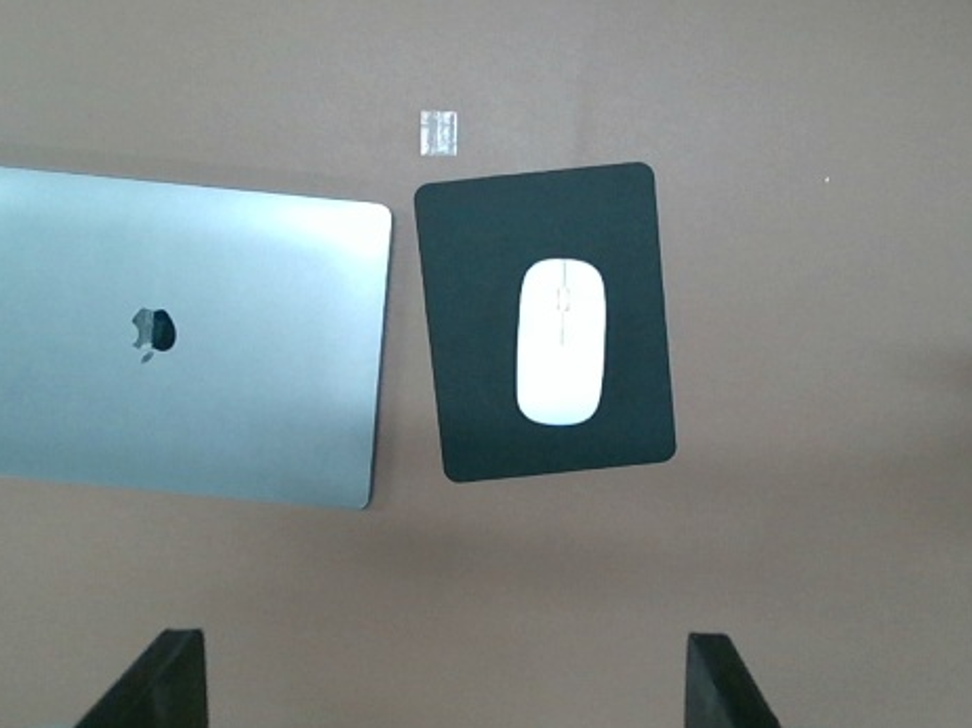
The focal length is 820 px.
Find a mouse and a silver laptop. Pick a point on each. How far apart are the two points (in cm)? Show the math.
Mouse: pixel (560, 333), depth: about 56.1 cm
Silver laptop: pixel (148, 335), depth: about 55.1 cm
Offset in the image plane: about 28.0 cm
Depth offset = 56.1 - 55.1 = 1.0 cm
Straight-line distance = sqrt(offset in the image plane^2 + depth offset^2) = sqrt(28.0^2 + 1.0^2) = 28.0 cm
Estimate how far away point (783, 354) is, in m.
0.565
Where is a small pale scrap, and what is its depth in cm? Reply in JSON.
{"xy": [438, 135], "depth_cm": 54.9}
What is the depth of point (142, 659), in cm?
13.6
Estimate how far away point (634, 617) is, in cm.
58.4
